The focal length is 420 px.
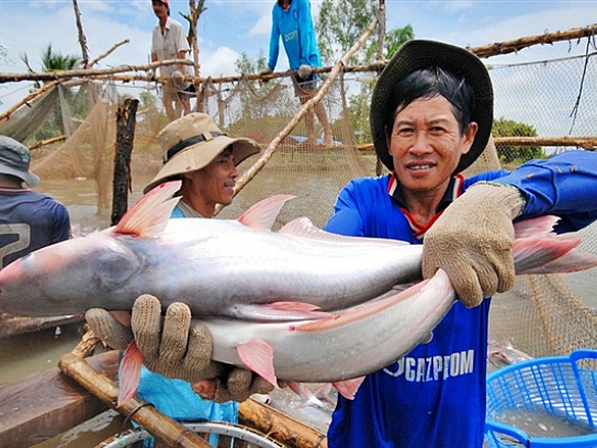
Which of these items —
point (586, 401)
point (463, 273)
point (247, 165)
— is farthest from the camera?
point (247, 165)

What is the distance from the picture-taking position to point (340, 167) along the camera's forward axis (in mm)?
5057

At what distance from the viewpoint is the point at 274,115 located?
18.0ft

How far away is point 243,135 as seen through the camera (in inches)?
234

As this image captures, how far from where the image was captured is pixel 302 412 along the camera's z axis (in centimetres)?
365

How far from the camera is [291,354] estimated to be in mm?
1231

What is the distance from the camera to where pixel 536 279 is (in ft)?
12.6

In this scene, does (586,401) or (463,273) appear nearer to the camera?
(463,273)

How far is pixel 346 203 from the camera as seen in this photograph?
1729mm

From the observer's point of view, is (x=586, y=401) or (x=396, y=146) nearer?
(x=396, y=146)

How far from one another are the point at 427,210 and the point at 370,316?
72 centimetres

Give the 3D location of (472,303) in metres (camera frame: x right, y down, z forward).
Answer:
(0.52, 0.24, 1.23)

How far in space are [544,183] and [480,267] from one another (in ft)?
1.47

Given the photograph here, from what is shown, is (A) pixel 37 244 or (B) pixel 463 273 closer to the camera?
(B) pixel 463 273

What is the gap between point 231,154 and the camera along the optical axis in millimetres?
2730

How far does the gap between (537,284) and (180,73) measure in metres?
7.23

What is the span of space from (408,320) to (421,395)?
0.61m

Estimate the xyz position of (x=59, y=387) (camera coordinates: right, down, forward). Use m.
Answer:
(-1.80, 1.23, 3.24)

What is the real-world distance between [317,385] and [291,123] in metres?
2.81

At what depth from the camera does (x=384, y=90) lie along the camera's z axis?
1.74 meters

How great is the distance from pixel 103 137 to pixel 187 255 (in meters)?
7.03

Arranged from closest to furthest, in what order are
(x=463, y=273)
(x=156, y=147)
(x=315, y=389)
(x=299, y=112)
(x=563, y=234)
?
(x=463, y=273) < (x=563, y=234) < (x=315, y=389) < (x=299, y=112) < (x=156, y=147)

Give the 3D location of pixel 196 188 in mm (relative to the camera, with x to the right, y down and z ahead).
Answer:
(-635, -224, 2662)
